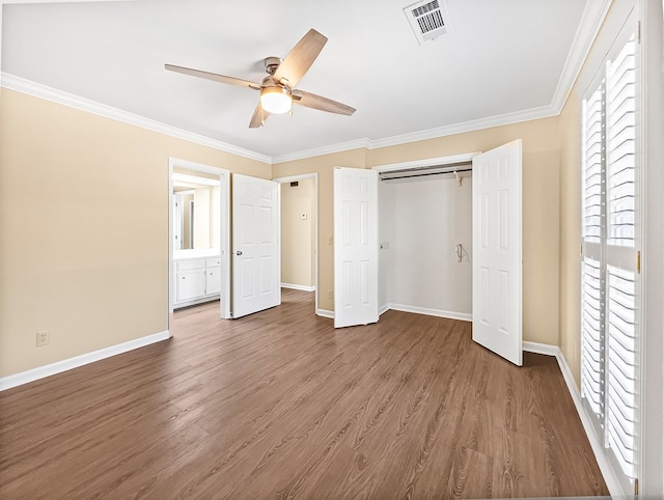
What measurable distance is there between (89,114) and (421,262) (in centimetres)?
443

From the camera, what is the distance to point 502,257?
9.48ft

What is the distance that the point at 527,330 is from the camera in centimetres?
316

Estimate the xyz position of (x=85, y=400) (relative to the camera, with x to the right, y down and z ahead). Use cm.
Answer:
(-188, 115, 221)

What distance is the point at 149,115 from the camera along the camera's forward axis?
318 centimetres

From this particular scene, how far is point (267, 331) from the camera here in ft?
12.4

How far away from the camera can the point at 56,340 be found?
8.73ft

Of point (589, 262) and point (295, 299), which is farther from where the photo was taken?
point (295, 299)

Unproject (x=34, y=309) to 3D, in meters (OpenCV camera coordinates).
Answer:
(-2.60, 0.52, 2.54)

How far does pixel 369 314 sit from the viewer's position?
13.3 ft

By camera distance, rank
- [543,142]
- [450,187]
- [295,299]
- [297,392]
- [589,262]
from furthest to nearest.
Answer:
[295,299] > [450,187] > [543,142] > [297,392] > [589,262]

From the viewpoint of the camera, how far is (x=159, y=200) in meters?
3.44

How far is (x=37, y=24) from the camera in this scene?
179cm

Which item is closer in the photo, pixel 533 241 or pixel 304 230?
pixel 533 241

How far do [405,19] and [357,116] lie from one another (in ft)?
4.90

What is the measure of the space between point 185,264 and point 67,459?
11.8ft

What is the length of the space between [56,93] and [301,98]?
2.29 metres

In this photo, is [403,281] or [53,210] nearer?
[53,210]

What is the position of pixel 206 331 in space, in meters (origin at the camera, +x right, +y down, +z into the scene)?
(-1.64, 1.07, 3.80)

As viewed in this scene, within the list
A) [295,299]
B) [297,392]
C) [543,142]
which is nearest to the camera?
[297,392]

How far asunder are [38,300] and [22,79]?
187cm

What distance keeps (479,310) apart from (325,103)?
107 inches

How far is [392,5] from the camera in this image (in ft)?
5.49
